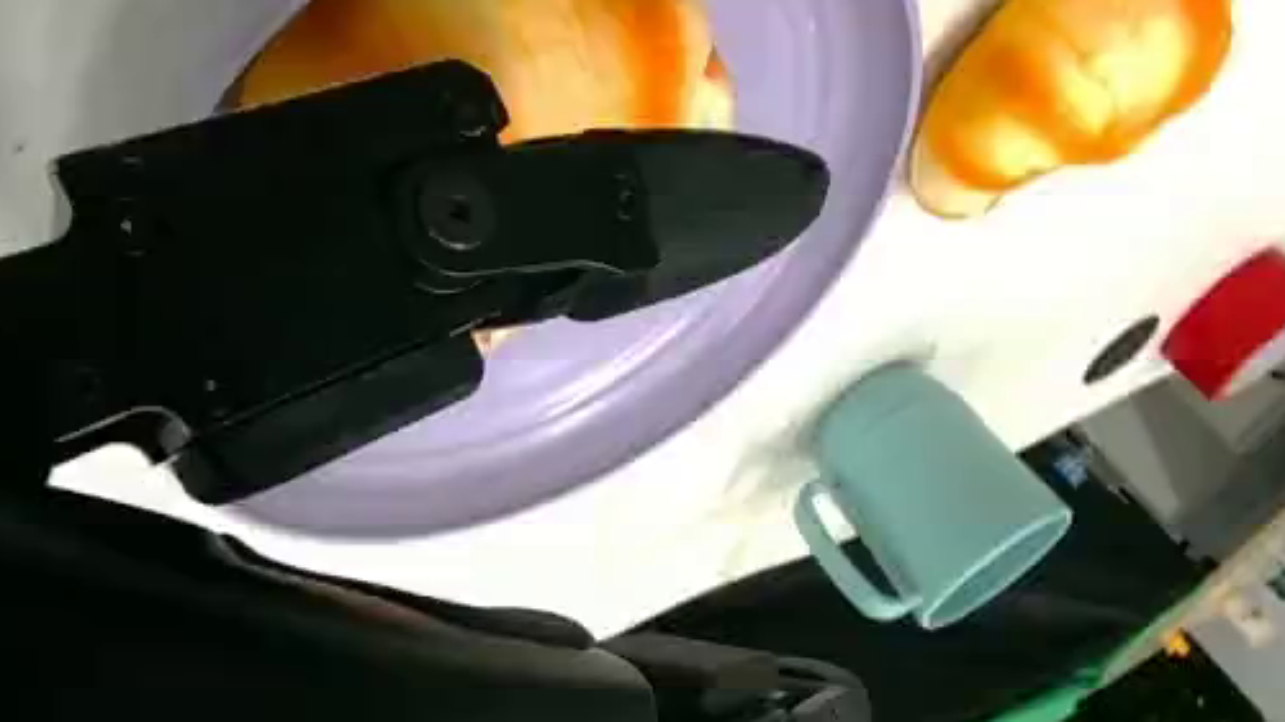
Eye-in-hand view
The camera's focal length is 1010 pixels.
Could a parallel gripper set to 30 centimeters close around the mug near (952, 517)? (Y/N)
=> Y
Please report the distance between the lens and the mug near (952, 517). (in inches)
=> 16.1 inches
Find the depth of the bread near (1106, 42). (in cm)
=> 27.1 centimeters
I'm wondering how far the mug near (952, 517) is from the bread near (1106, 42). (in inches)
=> 7.7 inches
